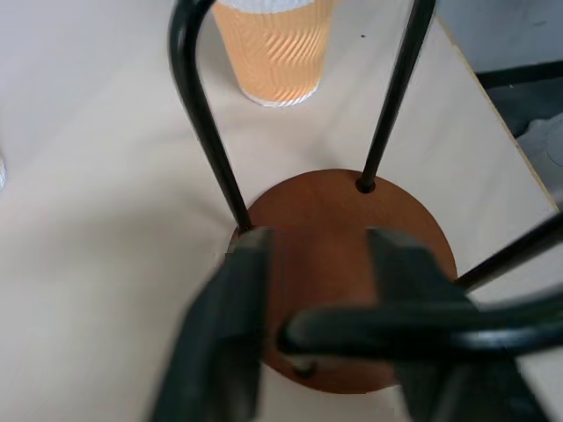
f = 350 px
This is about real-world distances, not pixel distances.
How far from the spot at pixel 272,129 is the spot at pixel 429,176? -> Approximately 94 mm
Compare the spot at pixel 538,366 with the spot at pixel 442,137: which one is closer to the camera? -> The spot at pixel 538,366
For this image, determine the depth of the spot at pixel 1,137. -> Approximately 218 mm
What's the as-the-crow-flies distance from the spot at pixel 538,366 to the spot at pixel 151,185? -> Approximately 205 mm
In this picture, how far from the camera is the spot at pixel 272,129? -> Approximately 210 mm
How far back from the lens is the spot at pixel 440,97? -> Approximately 211 mm
What's the camera depth reading for the spot at pixel 151,185? -> Approximately 196 mm
